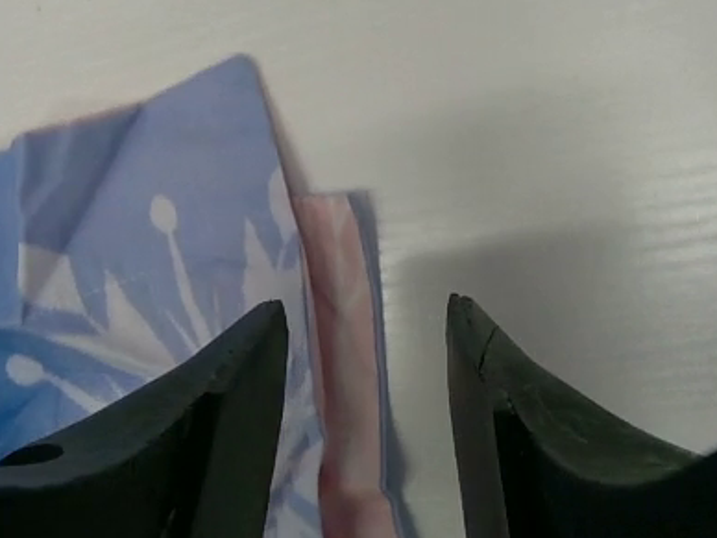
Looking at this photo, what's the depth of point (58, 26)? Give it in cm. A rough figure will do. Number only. 22
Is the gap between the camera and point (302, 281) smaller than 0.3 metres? Yep
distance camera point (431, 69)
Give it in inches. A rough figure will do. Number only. 7
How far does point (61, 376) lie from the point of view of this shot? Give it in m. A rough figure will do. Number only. 0.22
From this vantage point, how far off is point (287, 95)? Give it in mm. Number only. 199
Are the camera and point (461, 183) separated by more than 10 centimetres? Yep
